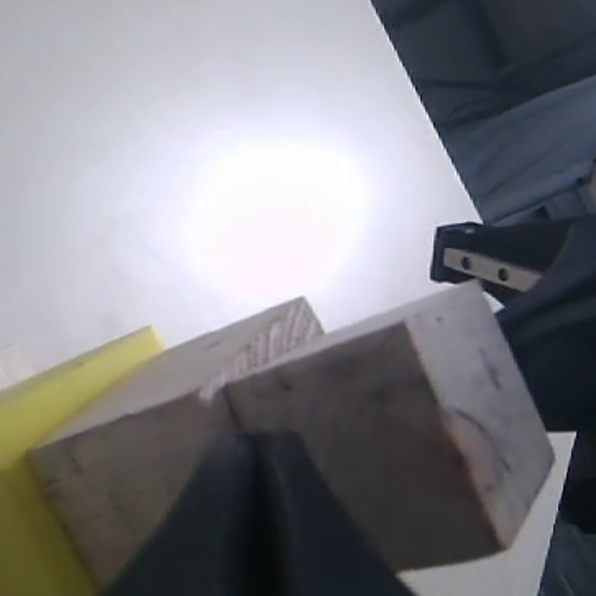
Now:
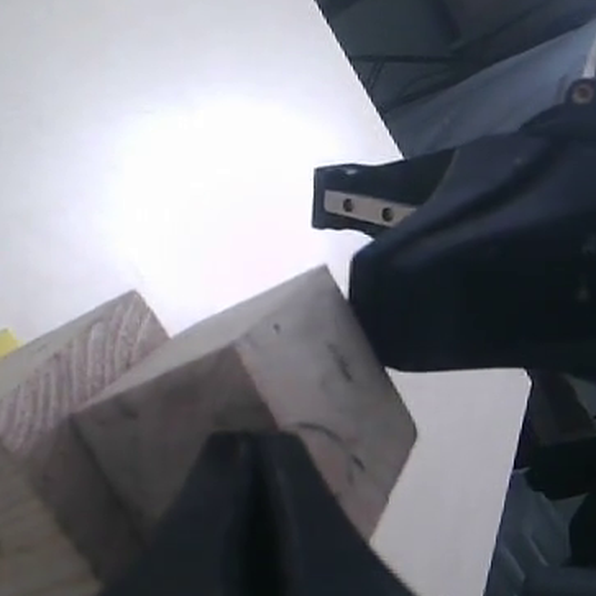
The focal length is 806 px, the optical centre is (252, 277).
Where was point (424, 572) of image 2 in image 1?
[476, 594]
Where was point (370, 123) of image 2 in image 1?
[431, 146]
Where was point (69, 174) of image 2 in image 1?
[157, 182]
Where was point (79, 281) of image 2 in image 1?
[164, 285]
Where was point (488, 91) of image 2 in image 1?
[537, 119]
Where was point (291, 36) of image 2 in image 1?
[360, 58]
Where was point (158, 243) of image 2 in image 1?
[235, 253]
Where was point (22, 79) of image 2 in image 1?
[117, 89]
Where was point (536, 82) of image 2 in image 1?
[586, 113]
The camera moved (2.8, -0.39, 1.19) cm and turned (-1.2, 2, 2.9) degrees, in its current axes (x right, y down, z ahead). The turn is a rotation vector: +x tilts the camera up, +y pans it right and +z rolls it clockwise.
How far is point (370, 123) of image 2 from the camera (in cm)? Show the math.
In image 1: (431, 146)
Lens distortion: small
Corrected for the turn = (431, 146) rotated by (1.2, -2, -2.9) degrees = (395, 121)
Disparity in x = 395 - 370 = 25 px
Pixels from centre = 395 - 252 = 143 px
Depth = (focal length * move right - pixels from centre * move ahead) / disparity = (806 * 2.8 - 143 * 1.19) / 25 = (2256.8 - 170.17) / 25 = 2086.63 / 25 = 83.5 cm
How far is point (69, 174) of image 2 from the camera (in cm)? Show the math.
In image 1: (157, 182)
Lens distortion: small
Corrected for the turn = (157, 182) rotated by (1.2, -2, -2.9) degrees = (123, 170)
Disparity in x = 123 - 69 = 54 px
Pixels from centre = 123 - 252 = -129 px
Depth = (focal length * move right - pixels from centre * move ahead) / disparity = (806 * 2.8 - (-129) * 1.19) / 54 = (2256.8 - (-153.51)) / 54 = 2410.31 / 54 = 44.6 cm
